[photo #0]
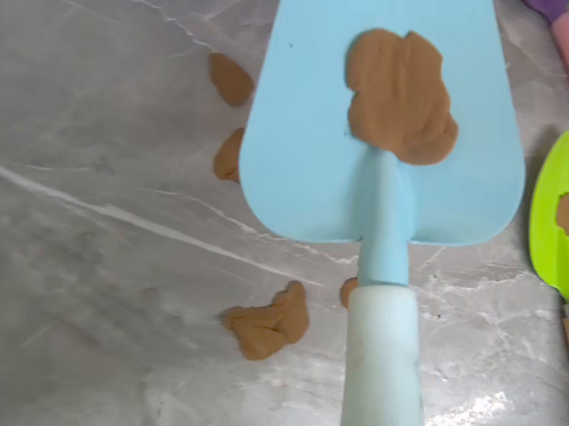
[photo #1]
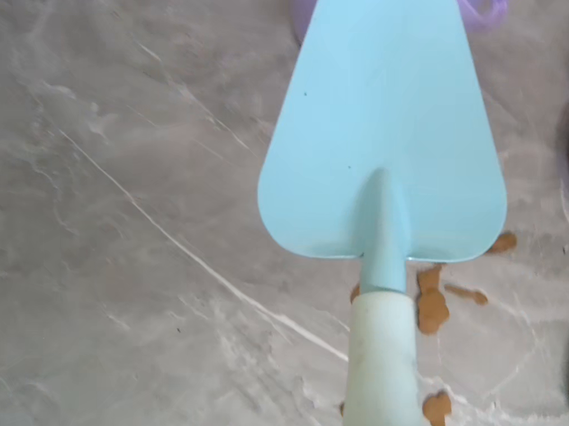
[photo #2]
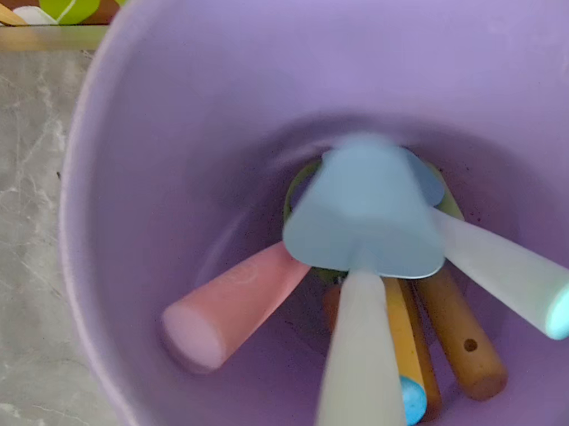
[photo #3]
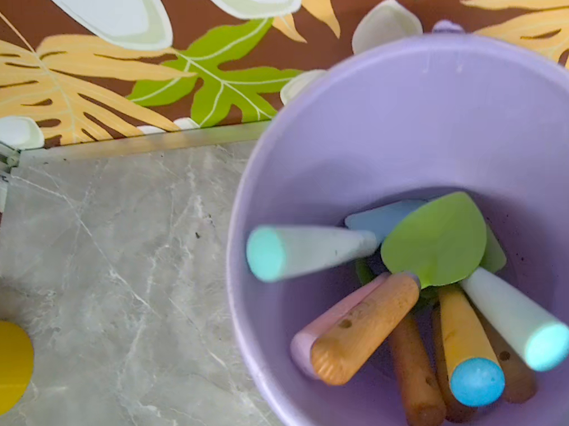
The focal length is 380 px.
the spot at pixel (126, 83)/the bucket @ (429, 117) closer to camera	bucket @ (429, 117)
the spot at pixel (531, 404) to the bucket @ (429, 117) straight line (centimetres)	16
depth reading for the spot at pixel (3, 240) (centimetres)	50
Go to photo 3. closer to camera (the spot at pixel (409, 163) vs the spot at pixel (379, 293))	spot at pixel (379, 293)
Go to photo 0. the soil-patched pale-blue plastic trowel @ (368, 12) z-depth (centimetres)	12
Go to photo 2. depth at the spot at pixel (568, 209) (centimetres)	14
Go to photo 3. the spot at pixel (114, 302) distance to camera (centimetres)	43
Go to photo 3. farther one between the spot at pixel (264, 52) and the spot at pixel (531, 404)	spot at pixel (264, 52)
